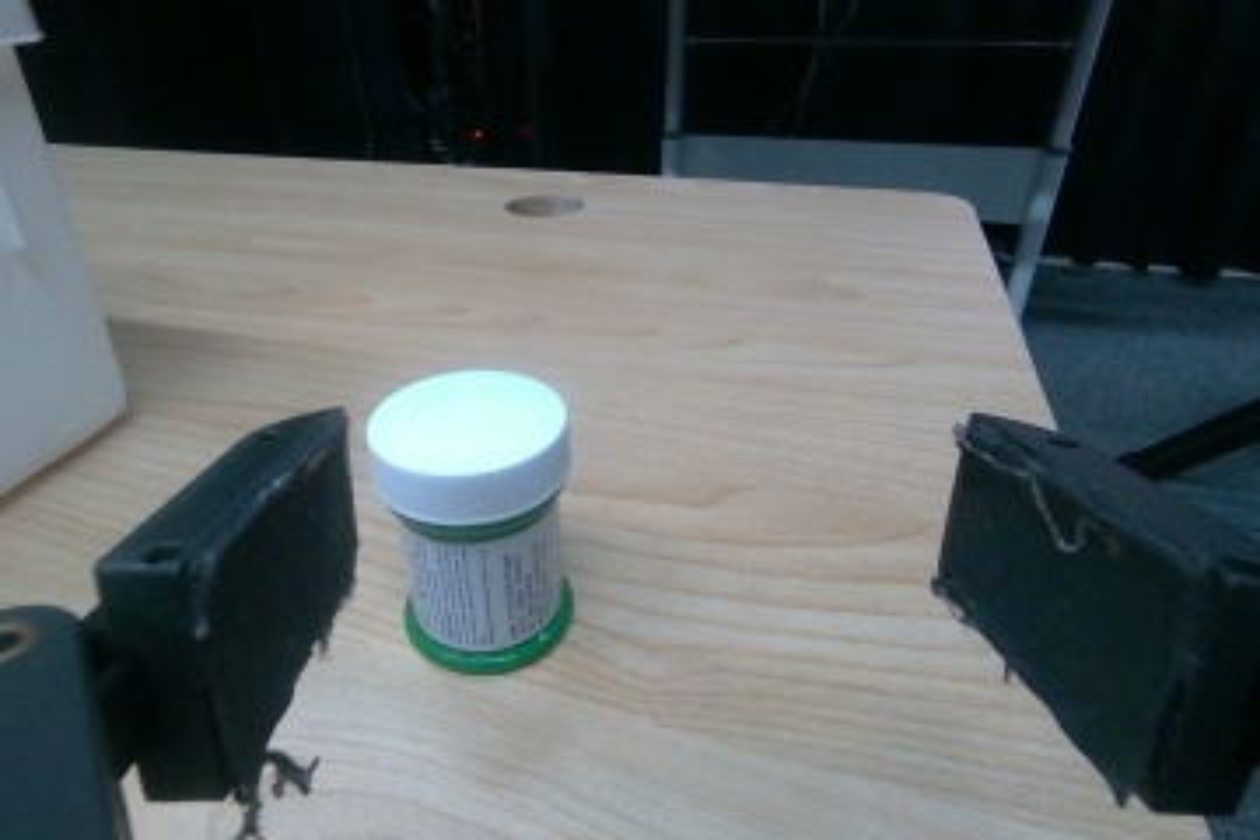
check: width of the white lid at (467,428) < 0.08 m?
Yes.
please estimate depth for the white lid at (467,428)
15 cm.
